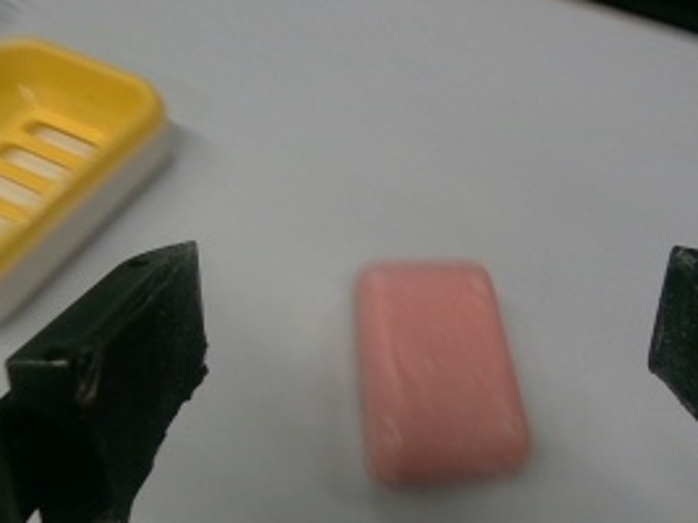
How far does the camera sit from point column 137, row 513?
roughly 183 mm
What's the distance from my viewpoint to point column 142, row 320?
roughly 77 mm
I'm wondering how far point column 77, row 393 is from point column 613, row 317.
roughly 227 mm
how far behind point column 77, row 393, depth-wise, is point column 613, row 317?
roughly 176 mm
Checking: how far is point column 487, row 66 from my camera right now?
roughly 341 mm
How far would I have to move to get from point column 487, row 66 to point column 137, row 513 in a straight line?
roughly 296 mm
Point column 526, row 312 from point column 142, row 320, distance?
roughly 192 mm
